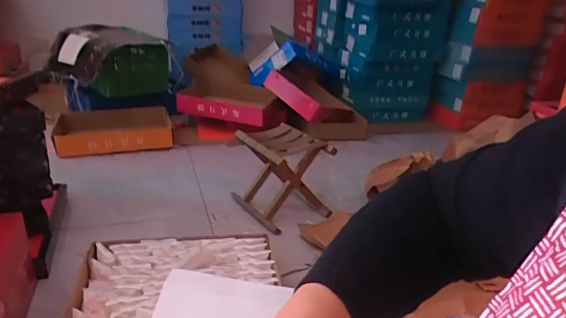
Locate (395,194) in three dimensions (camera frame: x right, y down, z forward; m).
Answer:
(0.094, 0.029, 0.352)

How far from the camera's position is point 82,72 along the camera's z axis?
195.8cm

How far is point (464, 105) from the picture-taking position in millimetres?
2330

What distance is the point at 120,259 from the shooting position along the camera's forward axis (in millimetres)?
1034

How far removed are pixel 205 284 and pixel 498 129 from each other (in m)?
1.61

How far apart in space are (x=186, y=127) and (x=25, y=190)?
1.02 metres

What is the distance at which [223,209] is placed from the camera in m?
1.39

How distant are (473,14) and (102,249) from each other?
2040 mm

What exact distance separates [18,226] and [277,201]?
2.381 ft

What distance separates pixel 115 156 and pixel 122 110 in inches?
11.34

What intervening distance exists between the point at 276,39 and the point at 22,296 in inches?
63.80

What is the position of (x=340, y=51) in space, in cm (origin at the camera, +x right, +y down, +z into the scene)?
(32.8, -61.8, 242.0)

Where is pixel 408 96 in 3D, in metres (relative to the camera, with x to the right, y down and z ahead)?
(0.713, -0.356, 2.402)

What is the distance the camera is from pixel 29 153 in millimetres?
1052

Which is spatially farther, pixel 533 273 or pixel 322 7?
pixel 322 7

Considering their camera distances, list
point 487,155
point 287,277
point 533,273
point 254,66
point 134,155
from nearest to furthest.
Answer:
point 533,273
point 487,155
point 287,277
point 134,155
point 254,66

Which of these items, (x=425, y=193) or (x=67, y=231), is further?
(x=67, y=231)

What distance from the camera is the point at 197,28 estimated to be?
234.9 centimetres

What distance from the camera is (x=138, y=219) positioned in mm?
1390

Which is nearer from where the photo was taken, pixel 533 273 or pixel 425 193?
pixel 533 273

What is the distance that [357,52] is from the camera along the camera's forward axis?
2.31 metres

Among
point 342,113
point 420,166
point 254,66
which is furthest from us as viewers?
point 254,66

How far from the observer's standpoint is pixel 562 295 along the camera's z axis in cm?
18.0
